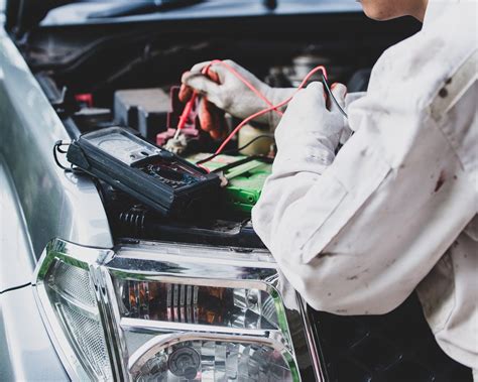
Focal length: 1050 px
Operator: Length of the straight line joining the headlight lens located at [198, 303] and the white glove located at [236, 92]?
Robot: 0.44 metres
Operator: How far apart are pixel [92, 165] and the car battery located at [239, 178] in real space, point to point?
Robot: 0.21 metres
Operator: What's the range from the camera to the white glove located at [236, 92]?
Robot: 1.58 metres
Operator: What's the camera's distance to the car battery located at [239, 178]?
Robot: 1.42 metres
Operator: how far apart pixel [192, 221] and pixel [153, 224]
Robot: 0.05 metres
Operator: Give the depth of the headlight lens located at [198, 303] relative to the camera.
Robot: 1.25 metres
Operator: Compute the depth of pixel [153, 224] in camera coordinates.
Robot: 1.29 metres
